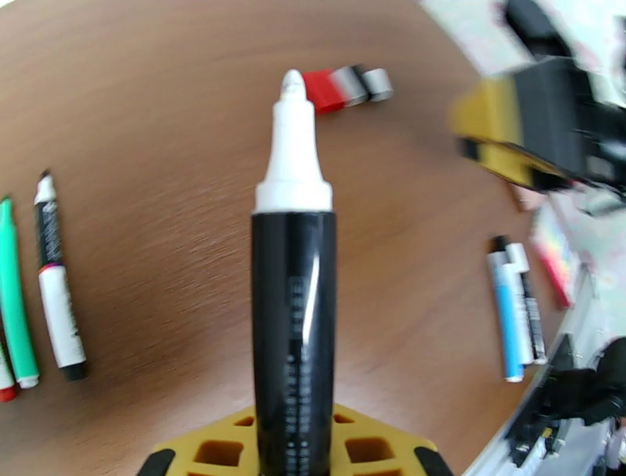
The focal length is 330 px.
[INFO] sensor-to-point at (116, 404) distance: 15 centimetres
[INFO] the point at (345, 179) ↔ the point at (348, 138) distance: 4 centimetres
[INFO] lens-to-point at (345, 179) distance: 25 centimetres
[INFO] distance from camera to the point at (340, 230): 23 centimetres
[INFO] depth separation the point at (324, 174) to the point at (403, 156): 4 centimetres
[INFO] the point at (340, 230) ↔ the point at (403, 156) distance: 11 centimetres
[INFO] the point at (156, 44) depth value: 22 centimetres
